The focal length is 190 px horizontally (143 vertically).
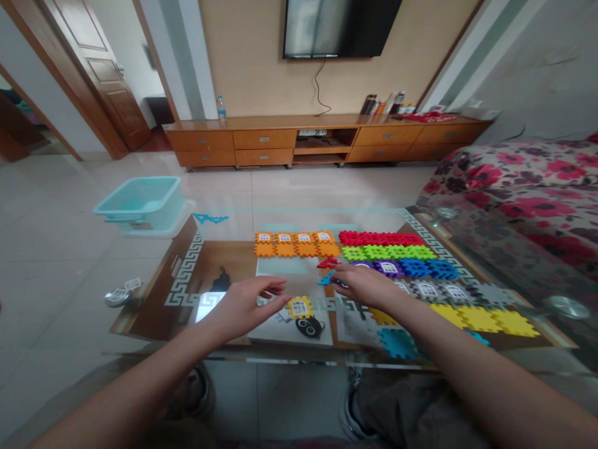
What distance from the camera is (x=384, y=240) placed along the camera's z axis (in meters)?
0.59

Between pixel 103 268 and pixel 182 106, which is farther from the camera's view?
pixel 182 106

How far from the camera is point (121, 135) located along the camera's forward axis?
1.75m

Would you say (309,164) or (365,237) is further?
(309,164)

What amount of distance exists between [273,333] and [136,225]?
55.7 cm

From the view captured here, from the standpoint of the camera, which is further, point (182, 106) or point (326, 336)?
point (182, 106)

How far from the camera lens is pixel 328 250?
0.54m

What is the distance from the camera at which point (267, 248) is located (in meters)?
0.51

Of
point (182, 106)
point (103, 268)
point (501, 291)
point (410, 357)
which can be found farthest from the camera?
point (182, 106)

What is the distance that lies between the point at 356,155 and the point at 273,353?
1904 mm

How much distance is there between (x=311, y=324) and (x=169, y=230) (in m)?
0.54

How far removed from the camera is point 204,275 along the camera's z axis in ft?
2.47

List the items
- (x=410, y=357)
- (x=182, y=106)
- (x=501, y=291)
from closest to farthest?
(x=410, y=357) < (x=501, y=291) < (x=182, y=106)

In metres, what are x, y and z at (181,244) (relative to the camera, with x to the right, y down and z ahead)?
(-0.447, 0.103, 0.657)

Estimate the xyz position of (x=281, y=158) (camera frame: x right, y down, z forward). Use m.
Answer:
(-0.168, -0.783, 1.750)

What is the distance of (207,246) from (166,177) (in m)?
0.50

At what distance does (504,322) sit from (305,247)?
39.3 centimetres

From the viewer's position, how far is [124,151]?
1871 mm

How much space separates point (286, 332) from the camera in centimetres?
54.7

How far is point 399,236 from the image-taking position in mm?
606

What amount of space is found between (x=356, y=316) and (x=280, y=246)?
44.9cm

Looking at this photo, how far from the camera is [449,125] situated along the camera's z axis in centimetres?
170.5

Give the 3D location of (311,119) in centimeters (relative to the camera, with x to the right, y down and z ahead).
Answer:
(9.5, -125.3, 181.9)
